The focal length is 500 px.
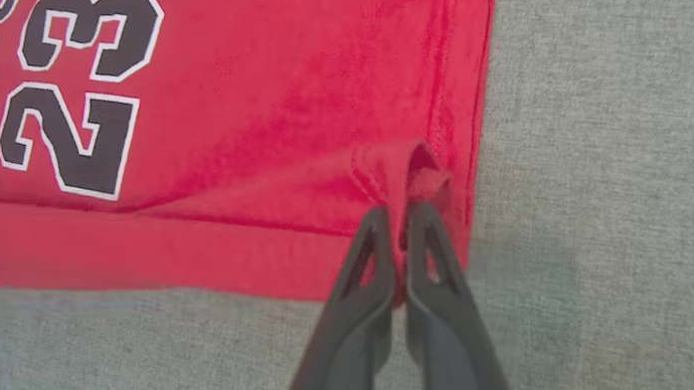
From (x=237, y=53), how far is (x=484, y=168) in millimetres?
104

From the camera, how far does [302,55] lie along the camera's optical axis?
0.183 metres

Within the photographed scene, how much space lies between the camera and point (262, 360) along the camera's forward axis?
0.180 meters

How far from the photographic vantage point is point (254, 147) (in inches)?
7.26

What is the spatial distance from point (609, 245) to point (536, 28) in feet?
0.246

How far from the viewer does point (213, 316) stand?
18.8 cm

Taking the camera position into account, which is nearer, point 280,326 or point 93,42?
point 280,326

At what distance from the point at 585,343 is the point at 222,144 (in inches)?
5.49

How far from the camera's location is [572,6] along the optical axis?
0.158 meters

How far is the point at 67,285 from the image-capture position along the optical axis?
0.214 m

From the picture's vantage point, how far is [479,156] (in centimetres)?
16.0

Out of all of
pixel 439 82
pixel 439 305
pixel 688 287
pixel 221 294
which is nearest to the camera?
pixel 439 305

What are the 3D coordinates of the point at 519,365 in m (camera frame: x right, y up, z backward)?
(0.052, -0.052, -0.149)

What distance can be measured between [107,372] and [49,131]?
0.104 meters

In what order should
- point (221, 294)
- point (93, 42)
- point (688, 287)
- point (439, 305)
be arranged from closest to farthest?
point (439, 305) < point (688, 287) < point (221, 294) < point (93, 42)

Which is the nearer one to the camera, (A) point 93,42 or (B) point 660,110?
(B) point 660,110

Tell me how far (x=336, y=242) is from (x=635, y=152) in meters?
0.096

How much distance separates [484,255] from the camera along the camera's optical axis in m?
0.155

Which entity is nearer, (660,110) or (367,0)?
(660,110)

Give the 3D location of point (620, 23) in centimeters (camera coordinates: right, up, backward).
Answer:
(8.8, 5.6, -15.3)

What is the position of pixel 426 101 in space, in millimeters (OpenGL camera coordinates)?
(27, 32, -165)

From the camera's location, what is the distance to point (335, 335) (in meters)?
0.073

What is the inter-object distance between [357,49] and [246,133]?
5.1 centimetres
